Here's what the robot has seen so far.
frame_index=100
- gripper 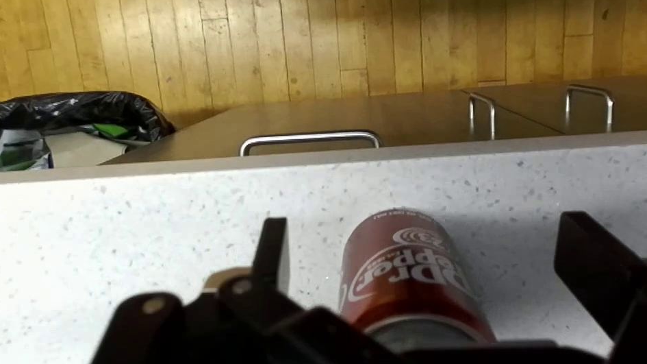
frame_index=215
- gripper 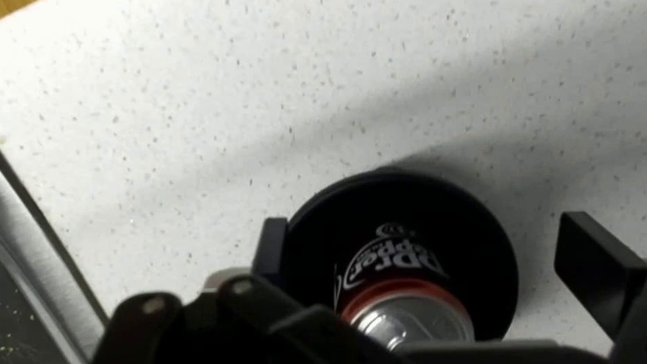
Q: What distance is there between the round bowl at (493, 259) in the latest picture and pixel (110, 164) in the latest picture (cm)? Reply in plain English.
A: About 21.8 centimetres.
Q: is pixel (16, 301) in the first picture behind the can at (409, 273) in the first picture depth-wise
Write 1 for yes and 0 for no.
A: 1
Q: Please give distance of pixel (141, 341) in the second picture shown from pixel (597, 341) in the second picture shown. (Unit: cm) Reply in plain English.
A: My estimate is 30.8 centimetres.
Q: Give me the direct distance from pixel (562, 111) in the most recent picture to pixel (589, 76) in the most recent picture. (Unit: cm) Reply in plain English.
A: Around 2.2 centimetres, point to point.
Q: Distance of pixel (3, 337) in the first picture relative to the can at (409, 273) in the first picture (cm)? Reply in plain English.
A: 24.0 centimetres
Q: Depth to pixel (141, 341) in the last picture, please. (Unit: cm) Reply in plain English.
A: 9.7 centimetres from the camera.
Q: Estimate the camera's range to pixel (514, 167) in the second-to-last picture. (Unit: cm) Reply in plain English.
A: Depth: 24.6 centimetres.
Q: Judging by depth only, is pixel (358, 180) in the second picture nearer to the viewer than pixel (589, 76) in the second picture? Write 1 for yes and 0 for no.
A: 1
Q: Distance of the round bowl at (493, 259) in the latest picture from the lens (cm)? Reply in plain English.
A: 23.7 centimetres.
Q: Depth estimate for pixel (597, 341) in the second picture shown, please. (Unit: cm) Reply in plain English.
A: 31.4 centimetres or so.
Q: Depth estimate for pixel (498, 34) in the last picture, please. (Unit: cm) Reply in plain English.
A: Estimated at 26.0 centimetres.
